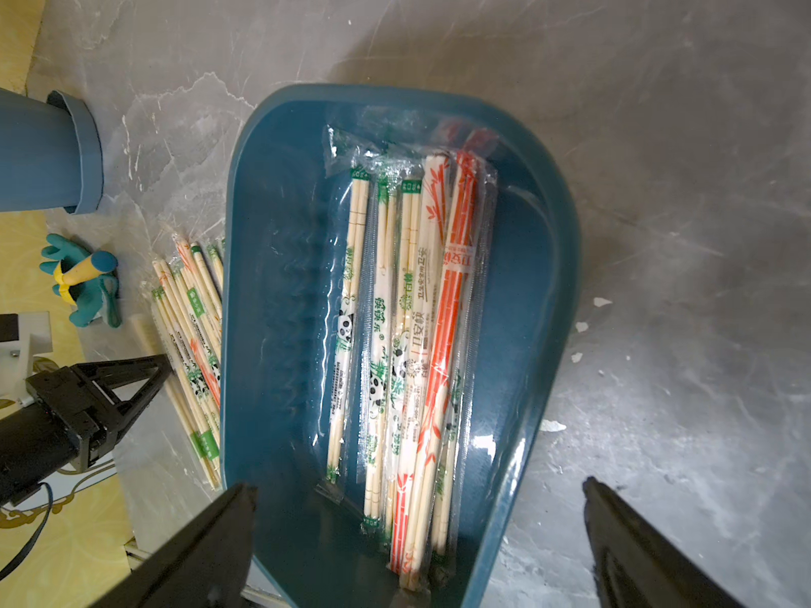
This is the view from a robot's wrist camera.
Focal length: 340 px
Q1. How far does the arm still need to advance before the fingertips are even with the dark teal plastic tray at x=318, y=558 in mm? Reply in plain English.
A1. Still 56 mm.

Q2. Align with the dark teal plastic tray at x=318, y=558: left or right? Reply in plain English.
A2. Going by the photo, left.

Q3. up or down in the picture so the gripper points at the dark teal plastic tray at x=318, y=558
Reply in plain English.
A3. The answer is down.

